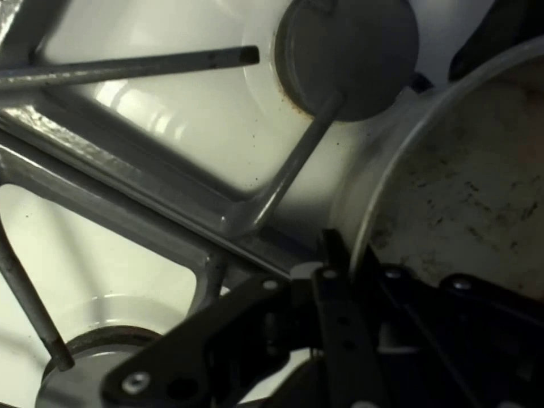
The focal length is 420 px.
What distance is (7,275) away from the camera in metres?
0.175

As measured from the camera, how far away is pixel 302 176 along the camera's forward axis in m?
0.239

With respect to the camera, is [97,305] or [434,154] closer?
[434,154]

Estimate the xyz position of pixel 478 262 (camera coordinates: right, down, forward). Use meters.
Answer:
(0.094, 0.026, 0.190)

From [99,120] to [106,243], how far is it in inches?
2.64

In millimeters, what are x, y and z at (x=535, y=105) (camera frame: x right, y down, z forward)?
(104, -39, 165)

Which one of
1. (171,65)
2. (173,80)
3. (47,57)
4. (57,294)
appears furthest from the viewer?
(57,294)

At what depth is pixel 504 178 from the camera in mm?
176

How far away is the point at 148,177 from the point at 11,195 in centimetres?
7.6

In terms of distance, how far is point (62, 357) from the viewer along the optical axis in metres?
0.190

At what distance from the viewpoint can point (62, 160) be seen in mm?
182

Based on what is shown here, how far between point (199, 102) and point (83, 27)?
6.1 centimetres

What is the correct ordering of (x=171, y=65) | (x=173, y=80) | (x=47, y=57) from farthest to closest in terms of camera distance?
1. (x=173, y=80)
2. (x=47, y=57)
3. (x=171, y=65)

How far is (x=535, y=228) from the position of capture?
18.6cm

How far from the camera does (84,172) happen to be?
0.185 m

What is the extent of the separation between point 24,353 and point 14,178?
0.114m

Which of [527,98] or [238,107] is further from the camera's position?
[238,107]

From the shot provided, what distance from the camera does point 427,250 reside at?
18.6cm

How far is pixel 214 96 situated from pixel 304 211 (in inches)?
3.23

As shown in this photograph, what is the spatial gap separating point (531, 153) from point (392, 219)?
62mm

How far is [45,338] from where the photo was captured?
18.5 centimetres

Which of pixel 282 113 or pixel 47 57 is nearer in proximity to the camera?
pixel 47 57

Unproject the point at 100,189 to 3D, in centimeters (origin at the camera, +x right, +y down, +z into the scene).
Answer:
(-7.7, -0.6, 18.6)
